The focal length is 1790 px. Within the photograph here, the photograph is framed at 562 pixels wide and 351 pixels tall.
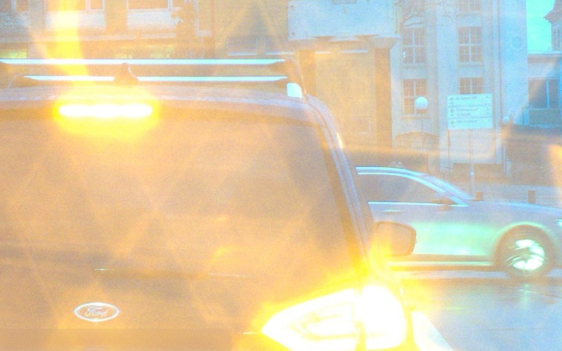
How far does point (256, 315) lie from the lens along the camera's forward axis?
15.6 ft

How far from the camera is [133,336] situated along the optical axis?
4.76 m

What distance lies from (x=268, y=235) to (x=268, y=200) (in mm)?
100

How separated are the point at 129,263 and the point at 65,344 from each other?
0.27 m

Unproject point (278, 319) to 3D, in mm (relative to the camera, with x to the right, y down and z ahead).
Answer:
(-8, 380, 4766)

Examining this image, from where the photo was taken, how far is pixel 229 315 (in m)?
4.73

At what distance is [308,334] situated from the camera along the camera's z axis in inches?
189

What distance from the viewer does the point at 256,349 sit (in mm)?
4729

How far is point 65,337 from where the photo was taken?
4742 mm

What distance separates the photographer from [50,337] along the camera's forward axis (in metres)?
4.74

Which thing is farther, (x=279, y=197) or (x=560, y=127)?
(x=560, y=127)

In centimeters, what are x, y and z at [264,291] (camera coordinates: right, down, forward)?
(-4, 31, 474)

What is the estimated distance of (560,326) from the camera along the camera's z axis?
12.6 meters

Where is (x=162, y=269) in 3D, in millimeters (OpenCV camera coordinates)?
(-308, 244, 4683)

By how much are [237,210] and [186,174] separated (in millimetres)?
182

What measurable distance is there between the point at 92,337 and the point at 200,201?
0.46 metres

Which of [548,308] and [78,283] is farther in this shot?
[548,308]

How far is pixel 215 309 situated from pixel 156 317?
16cm

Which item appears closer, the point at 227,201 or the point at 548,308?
the point at 227,201

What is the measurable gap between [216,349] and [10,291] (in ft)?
1.84

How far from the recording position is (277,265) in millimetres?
4753
